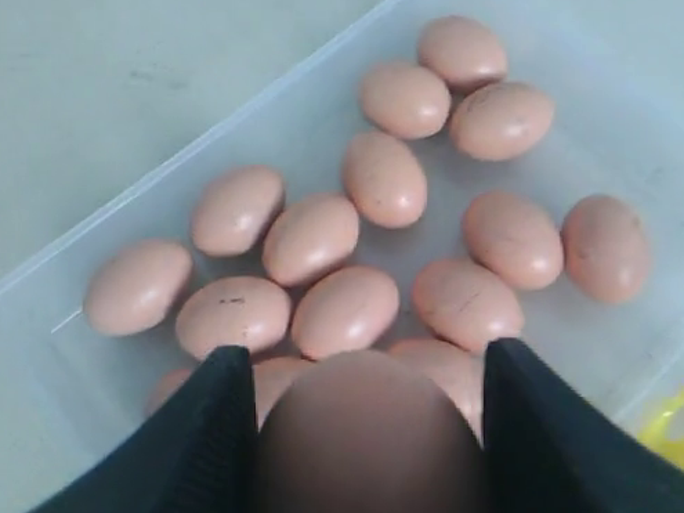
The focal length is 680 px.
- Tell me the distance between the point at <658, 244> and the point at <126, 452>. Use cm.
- 36 centimetres
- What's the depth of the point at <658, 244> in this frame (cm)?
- 38 centimetres
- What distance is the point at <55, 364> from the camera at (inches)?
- 15 inches
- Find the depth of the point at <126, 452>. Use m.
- 0.08 metres
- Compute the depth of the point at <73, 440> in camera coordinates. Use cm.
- 36 centimetres
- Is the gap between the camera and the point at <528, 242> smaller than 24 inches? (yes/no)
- Yes
